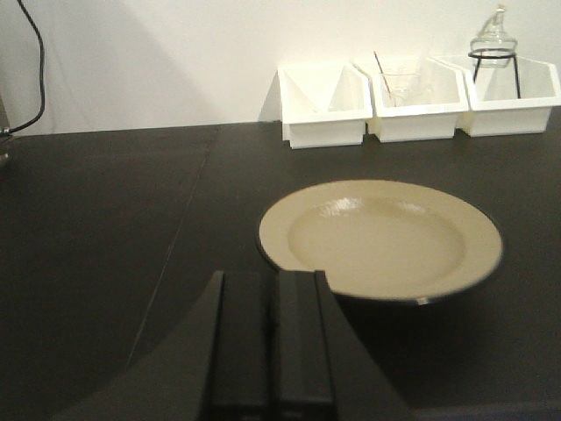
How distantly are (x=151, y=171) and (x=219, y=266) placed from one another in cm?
33.2

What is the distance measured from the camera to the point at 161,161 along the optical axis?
2.520 feet

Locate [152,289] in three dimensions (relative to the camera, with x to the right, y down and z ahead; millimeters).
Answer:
(-116, 97, 427)

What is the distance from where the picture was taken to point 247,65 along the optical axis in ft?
3.04

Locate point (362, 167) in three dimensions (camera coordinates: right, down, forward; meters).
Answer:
(0.145, -0.038, 0.678)

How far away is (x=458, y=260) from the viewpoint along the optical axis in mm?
376

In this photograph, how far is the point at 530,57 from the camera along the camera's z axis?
918 mm

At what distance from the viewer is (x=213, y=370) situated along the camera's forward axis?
3.19 inches

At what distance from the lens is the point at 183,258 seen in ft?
1.55

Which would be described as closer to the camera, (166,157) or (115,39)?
(166,157)

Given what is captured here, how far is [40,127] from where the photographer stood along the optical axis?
985 mm

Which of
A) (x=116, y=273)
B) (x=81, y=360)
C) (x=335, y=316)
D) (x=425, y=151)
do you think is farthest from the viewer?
(x=425, y=151)

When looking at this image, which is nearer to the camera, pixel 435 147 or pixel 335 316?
pixel 335 316

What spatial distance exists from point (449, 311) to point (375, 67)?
59.4cm

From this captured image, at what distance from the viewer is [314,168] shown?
2.247 ft

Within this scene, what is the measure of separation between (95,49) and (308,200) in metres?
0.67

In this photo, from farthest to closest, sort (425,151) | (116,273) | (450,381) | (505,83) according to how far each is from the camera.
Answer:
(505,83) > (425,151) > (116,273) > (450,381)

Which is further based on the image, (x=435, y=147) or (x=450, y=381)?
(x=435, y=147)

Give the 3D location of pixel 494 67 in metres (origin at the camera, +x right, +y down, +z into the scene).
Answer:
(0.403, -0.221, 0.783)

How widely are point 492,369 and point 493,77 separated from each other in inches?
27.31

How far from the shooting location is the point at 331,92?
36.90 inches

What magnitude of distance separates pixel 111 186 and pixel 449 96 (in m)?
0.60

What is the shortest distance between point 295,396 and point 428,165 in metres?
0.64
